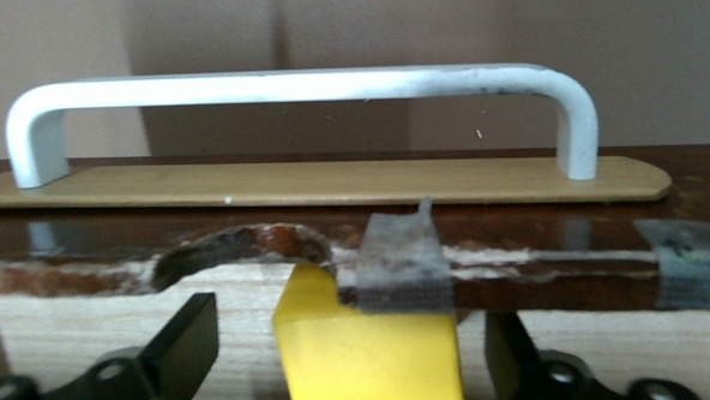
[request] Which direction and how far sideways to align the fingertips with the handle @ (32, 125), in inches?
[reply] Estimate: 3.7 inches left.
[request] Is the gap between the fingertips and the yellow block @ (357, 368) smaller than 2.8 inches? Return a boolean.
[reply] True
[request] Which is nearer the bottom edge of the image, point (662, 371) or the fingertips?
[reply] Point (662, 371) is nearer the bottom of the image than the fingertips.
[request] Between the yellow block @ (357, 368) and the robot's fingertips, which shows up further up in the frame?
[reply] In the frame, the robot's fingertips appear further up.
